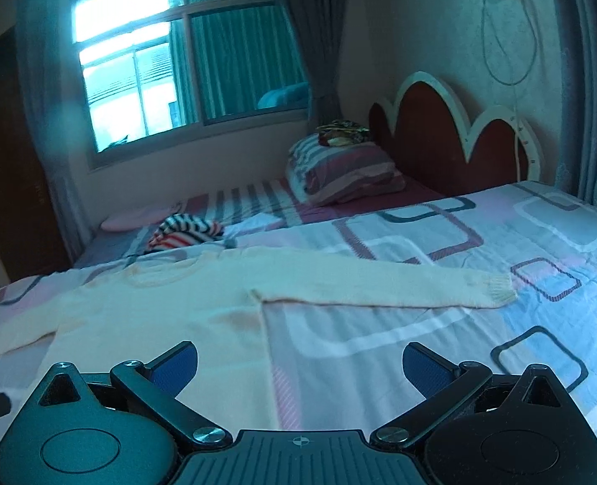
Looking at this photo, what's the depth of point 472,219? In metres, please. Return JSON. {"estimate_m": 0.568}
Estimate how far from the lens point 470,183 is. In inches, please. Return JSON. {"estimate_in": 43.6}
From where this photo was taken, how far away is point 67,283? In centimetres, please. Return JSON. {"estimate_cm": 54.1}
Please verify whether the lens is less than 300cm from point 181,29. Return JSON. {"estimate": true}
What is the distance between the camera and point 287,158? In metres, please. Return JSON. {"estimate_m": 1.998}
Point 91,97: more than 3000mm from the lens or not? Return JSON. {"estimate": false}
